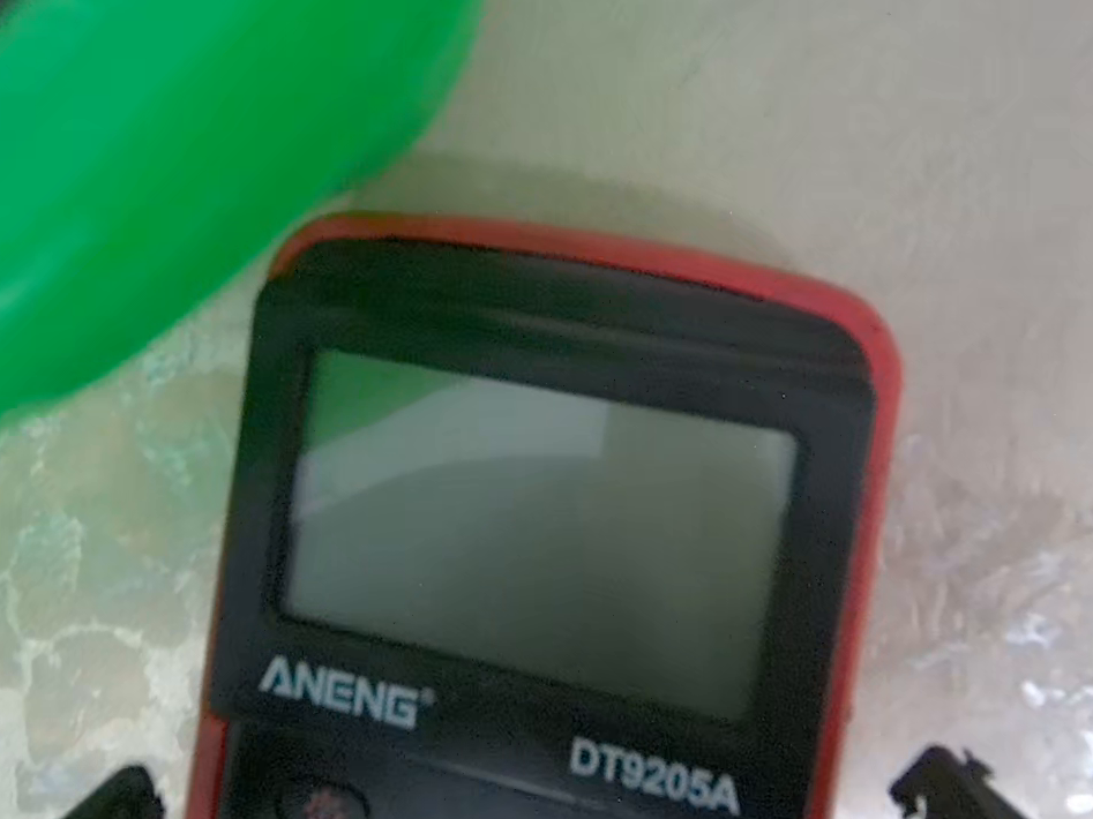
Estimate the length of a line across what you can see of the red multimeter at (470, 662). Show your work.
True span ≈ 8.4 cm
Opposite edges: (209, 636), (852, 702)
Span in the image = sqrt((852 - 209)^2 + (702 - 636)^2) = 646 px
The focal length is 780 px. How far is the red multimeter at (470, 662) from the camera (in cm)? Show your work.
Depth = focal length * true span / span in the image = 780 * 8.4 / 646 = 10.1 cm
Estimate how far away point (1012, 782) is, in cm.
11.9
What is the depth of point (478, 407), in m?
0.100
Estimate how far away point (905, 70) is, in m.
0.120
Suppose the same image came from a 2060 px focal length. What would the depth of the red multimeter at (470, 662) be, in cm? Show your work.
Depth = focal length * true span / span in the image = 2060 * 8.4 / 646 = 26.8 cm
